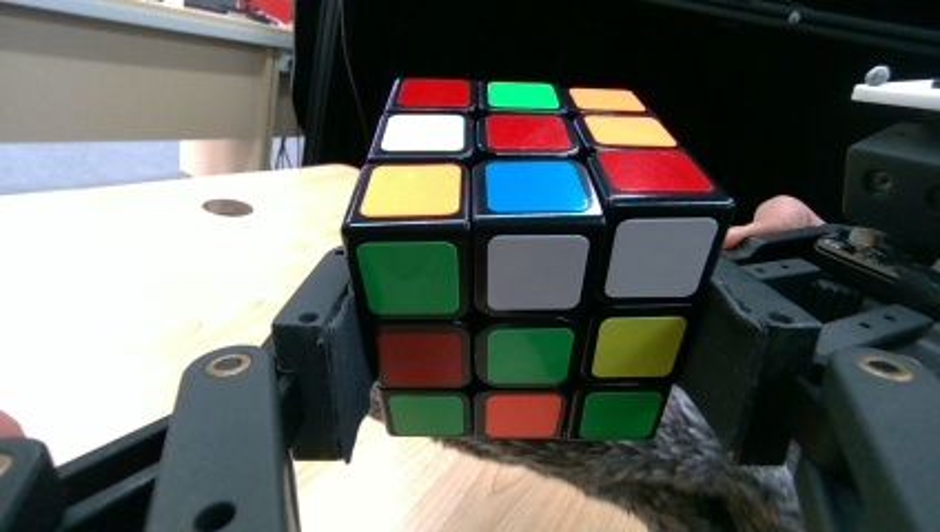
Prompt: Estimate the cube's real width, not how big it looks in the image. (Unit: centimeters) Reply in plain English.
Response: 5.9 cm, roughly.

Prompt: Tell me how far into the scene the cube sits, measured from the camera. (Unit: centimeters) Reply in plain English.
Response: That's 7.6 cm.

